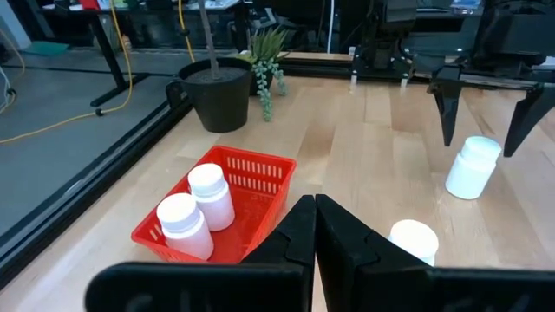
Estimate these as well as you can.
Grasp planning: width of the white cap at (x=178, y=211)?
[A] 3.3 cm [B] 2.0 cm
[A]
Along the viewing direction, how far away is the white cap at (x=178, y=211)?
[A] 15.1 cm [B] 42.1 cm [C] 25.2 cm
[C]
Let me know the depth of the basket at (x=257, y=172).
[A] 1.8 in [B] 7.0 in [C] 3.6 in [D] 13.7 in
[D]
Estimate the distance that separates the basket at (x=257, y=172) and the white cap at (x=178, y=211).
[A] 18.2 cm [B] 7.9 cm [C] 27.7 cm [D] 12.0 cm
[D]
